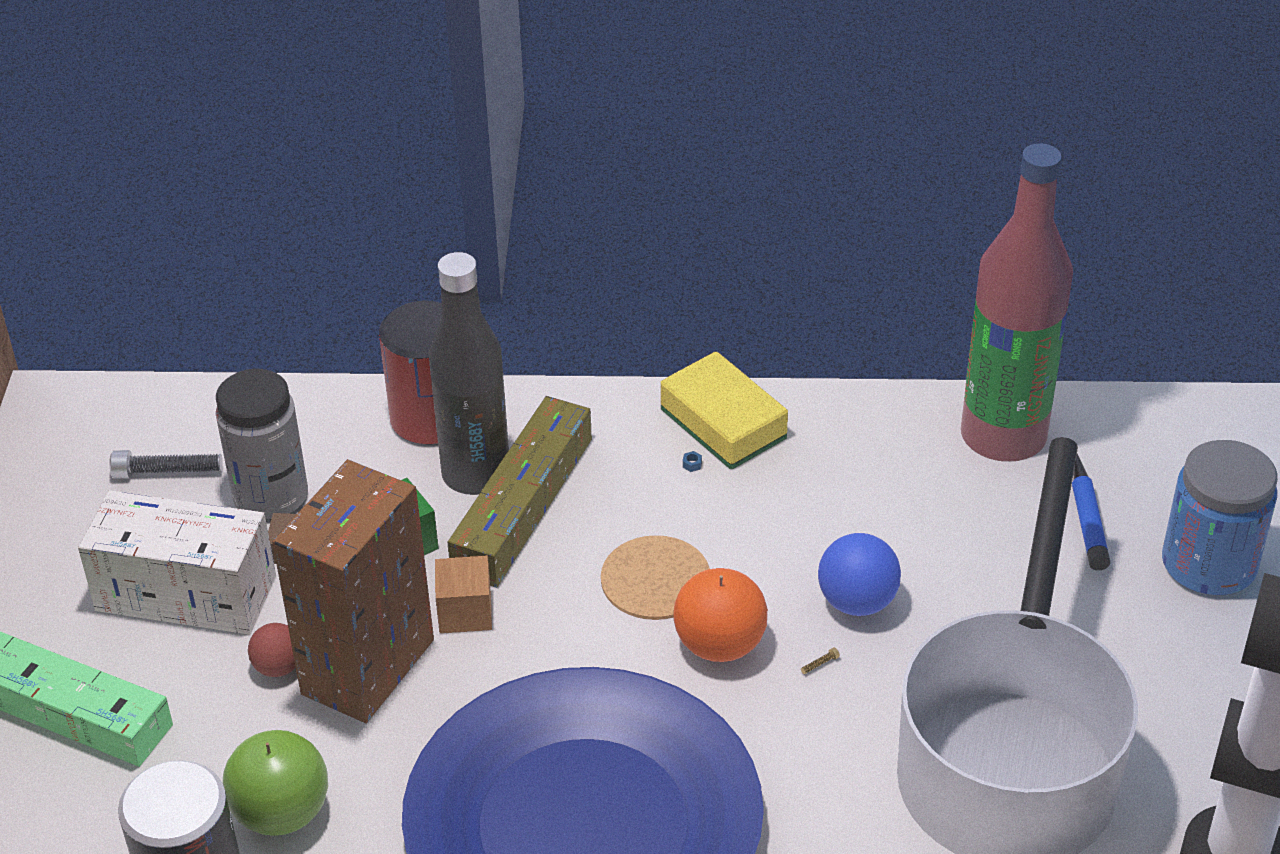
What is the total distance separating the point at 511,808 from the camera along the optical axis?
1.661m

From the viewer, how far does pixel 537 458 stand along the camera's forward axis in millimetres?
1881

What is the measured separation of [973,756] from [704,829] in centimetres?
21.7

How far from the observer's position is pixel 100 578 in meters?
1.784

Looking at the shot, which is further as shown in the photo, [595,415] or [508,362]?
[508,362]

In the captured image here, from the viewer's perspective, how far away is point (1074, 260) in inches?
135.87

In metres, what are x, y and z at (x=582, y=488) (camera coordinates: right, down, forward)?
(-0.049, 0.053, 1.910)

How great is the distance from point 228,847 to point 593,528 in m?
0.452

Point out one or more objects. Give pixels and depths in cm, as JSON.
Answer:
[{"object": "box", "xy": [355, 589], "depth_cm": 163.3}, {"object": "ball", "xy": [271, 650], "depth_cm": 173.3}]

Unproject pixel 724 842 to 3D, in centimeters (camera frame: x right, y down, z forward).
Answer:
(6.2, 30.4, 162.4)

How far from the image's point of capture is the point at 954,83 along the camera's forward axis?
12.461ft

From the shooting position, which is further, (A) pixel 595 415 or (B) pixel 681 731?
(A) pixel 595 415

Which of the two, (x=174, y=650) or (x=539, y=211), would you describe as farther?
(x=539, y=211)

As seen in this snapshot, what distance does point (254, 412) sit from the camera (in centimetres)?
180.4

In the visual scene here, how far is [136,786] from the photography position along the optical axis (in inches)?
61.00

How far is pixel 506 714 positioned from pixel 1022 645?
0.399m

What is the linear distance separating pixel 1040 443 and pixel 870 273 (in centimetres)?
152.9

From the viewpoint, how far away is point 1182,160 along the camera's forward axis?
11.917 feet
